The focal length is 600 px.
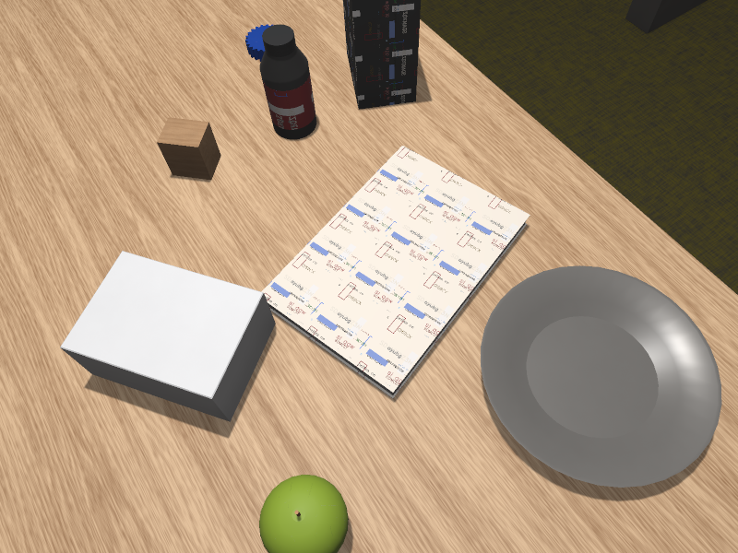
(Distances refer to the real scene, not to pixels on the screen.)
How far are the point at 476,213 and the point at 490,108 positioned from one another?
15.8 cm

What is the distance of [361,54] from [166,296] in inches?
12.14

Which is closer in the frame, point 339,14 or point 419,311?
point 419,311

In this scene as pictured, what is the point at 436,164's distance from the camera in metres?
0.598

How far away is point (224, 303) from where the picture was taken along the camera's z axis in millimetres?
476

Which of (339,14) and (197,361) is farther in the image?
(339,14)

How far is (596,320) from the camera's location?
20.43 inches

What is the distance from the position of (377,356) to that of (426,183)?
188 mm

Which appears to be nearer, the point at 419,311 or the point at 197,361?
the point at 197,361

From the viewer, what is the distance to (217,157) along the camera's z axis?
24.55 inches

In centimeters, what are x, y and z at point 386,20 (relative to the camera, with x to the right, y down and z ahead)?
(1.6, -24.5, 56.9)

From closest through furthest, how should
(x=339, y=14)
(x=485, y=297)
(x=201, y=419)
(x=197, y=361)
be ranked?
1. (x=197, y=361)
2. (x=201, y=419)
3. (x=485, y=297)
4. (x=339, y=14)

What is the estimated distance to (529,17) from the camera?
2.120 meters

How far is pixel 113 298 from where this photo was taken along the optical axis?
48.2 centimetres

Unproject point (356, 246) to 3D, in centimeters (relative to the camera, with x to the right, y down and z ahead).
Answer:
(-1.2, -2.8, 55.1)

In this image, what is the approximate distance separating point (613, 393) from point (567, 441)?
0.061 metres

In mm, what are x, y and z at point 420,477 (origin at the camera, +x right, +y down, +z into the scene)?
(40, 156, 461)

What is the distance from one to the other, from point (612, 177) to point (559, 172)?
4.149 ft

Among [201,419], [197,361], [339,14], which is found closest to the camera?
[197,361]

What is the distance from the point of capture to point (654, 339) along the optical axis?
0.504 meters

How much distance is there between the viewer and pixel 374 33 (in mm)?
579

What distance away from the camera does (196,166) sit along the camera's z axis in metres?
0.601

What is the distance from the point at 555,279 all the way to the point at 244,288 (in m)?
0.269
